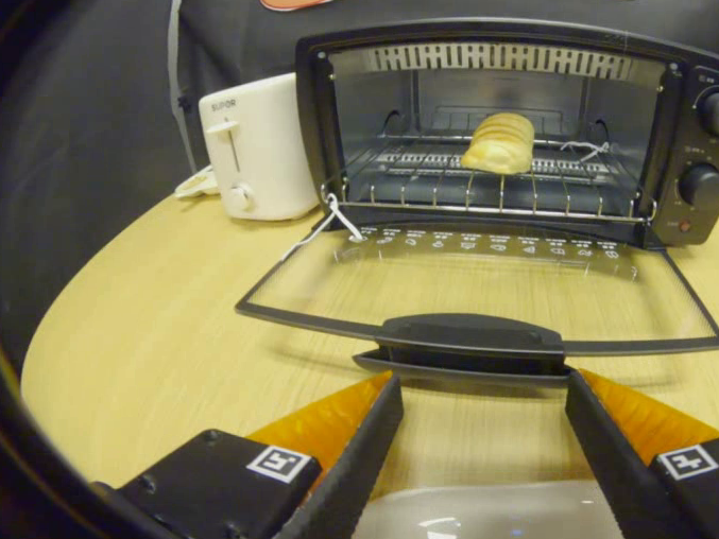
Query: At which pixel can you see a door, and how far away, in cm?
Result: column 478, row 289, 21.6 centimetres
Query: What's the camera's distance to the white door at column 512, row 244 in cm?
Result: can't see any white door
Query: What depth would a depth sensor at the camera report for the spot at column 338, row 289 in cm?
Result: approximately 24.7 centimetres
